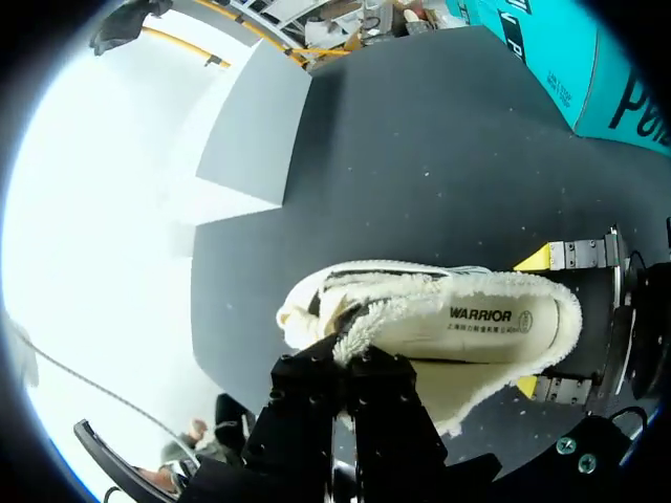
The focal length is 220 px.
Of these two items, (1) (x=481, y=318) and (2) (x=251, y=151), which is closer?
(1) (x=481, y=318)

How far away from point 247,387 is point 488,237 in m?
0.422

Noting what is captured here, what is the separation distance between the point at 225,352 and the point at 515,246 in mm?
485

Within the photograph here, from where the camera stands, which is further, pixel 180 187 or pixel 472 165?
pixel 180 187

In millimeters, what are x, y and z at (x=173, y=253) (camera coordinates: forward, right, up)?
(1050, -1013, 27)

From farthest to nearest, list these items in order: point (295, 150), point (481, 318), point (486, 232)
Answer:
point (295, 150) → point (486, 232) → point (481, 318)

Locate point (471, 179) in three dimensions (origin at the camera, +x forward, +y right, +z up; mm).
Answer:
(176, 123, 74)

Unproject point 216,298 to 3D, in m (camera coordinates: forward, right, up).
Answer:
(0.403, -0.261, -0.084)

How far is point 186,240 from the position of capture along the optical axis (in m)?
1.124

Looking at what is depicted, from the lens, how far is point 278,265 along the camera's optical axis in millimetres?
301

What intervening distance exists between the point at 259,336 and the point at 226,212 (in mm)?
223

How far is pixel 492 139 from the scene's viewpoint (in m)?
0.163

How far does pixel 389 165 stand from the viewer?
0.225 metres

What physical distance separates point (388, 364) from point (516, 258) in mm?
152

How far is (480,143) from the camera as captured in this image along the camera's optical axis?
0.558 ft

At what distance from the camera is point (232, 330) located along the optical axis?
359 mm

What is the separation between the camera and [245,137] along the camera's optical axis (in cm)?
24.2

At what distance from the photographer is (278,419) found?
0.186 ft

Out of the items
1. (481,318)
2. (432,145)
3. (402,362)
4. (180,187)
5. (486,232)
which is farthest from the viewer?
(180,187)

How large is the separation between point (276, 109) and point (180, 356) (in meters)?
1.468

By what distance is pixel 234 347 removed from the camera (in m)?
0.352

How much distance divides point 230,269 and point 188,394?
4.502ft
